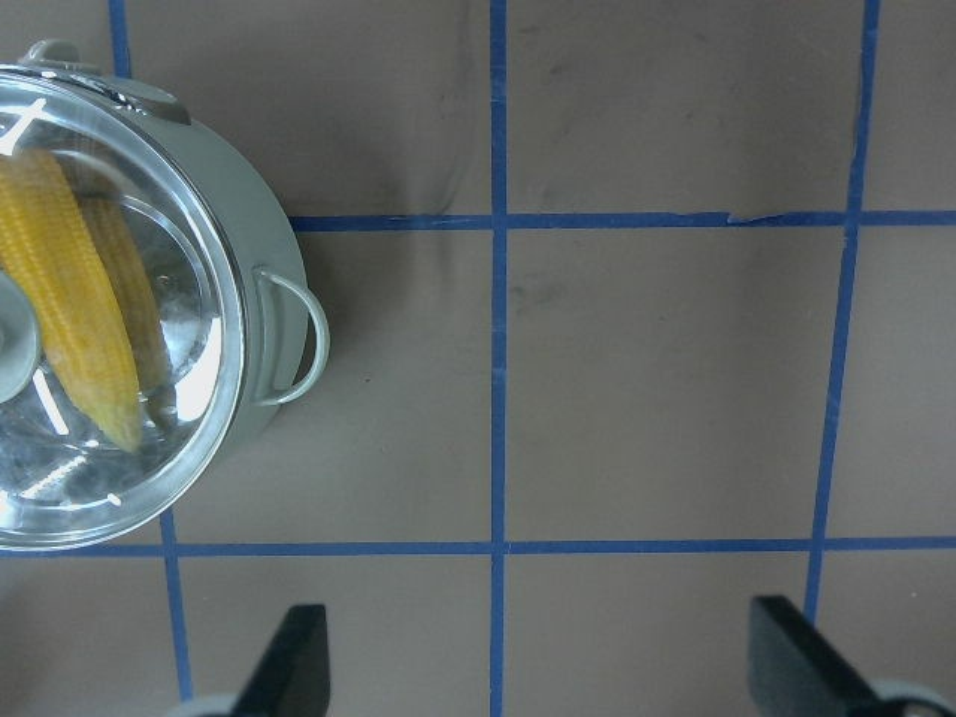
Centering the claw on the lid means moving it 227 mm left and 83 mm up.
Taken left-right from the claw, the corn near (x=48, y=253) is located 248 mm left.
Ignoring sideways offset, the corn near (x=48, y=253) is ahead of the fingertips along the approach axis by 225 mm.
